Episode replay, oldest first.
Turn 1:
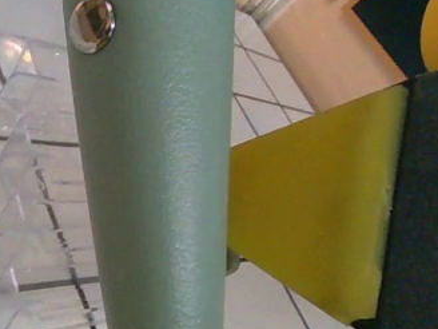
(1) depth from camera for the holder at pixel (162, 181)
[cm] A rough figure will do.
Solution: 6 centimeters
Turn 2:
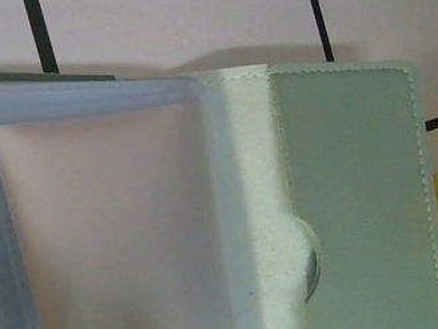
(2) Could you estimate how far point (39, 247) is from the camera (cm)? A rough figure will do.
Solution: 10 centimeters
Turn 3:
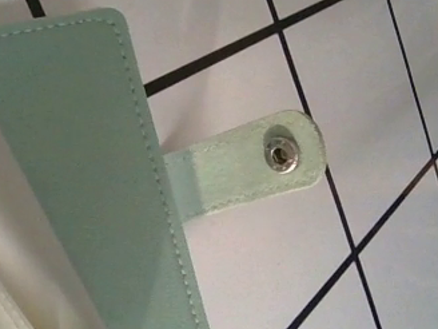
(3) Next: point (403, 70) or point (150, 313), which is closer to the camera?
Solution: point (150, 313)
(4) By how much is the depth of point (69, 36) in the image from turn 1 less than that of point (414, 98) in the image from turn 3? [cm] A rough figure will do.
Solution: 23 centimeters
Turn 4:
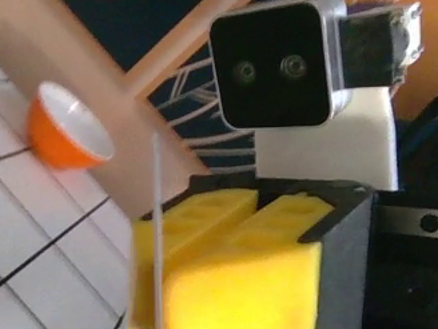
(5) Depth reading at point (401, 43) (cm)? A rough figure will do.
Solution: 18 centimeters
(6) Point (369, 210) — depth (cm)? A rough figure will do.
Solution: 16 centimeters
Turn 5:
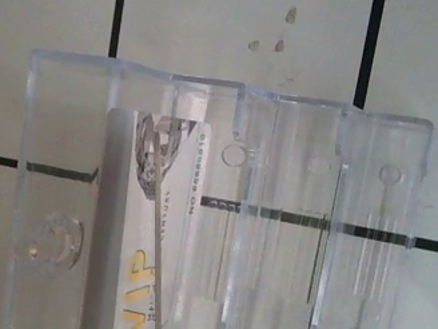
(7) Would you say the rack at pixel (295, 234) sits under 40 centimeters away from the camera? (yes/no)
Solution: yes
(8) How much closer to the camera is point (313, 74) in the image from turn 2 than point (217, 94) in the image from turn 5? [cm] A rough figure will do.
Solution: 5 centimeters
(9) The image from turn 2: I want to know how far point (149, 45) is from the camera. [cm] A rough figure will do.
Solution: 14 centimeters
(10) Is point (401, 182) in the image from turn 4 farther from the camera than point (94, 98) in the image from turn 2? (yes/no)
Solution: yes
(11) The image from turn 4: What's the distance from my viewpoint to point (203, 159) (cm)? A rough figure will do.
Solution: 72 centimeters
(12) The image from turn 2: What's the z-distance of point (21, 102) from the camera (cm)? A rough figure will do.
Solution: 10 centimeters
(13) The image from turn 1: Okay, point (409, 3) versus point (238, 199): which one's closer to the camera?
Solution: point (238, 199)
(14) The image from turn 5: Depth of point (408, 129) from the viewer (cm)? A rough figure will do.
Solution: 20 centimeters
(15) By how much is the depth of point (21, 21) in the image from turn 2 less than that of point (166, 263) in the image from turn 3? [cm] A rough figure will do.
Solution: 2 centimeters
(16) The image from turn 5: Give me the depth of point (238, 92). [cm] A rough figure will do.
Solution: 21 centimeters
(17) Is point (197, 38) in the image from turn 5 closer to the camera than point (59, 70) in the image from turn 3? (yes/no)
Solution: no
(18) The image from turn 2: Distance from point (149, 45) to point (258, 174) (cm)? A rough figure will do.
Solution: 4 centimeters
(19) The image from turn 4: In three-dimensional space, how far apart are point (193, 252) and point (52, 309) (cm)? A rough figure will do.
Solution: 33 centimeters
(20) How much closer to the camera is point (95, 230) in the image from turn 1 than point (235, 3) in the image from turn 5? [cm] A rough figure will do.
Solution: 15 centimeters
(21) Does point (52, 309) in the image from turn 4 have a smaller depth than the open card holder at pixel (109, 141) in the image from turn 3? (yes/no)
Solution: no
